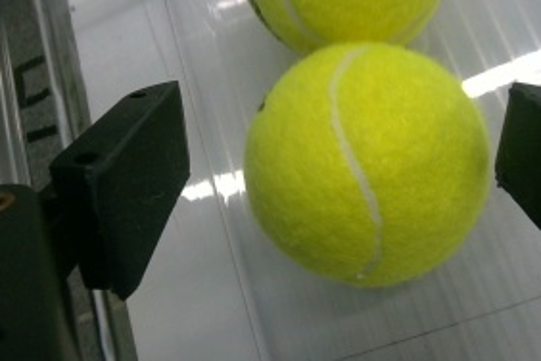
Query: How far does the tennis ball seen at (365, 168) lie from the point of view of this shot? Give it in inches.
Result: About 3.6 inches
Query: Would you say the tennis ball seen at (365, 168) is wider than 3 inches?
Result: No
